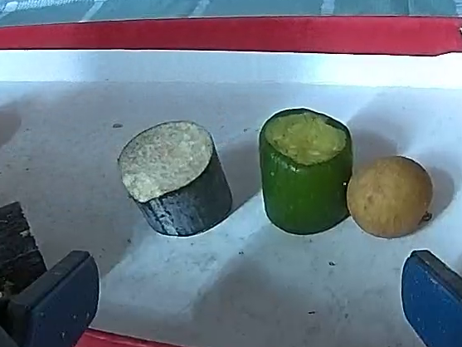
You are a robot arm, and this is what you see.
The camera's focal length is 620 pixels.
[request] If this photo were rotated 180 degrees, would the small tan fruit located at <388, 197> end up left of centre?
[reply] yes
[request] If the robot shifts sideways to the camera's left, does it go away from or toward the small tan fruit located at <388, 197>?
[reply] away from
